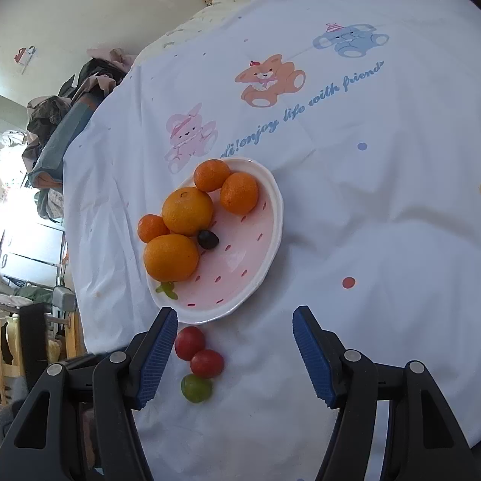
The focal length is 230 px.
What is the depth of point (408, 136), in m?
0.157
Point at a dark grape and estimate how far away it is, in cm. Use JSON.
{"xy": [208, 239], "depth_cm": 26.1}
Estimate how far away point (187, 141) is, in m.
0.358
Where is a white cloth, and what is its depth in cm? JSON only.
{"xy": [414, 235], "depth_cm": 14.8}
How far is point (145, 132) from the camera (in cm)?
43.0
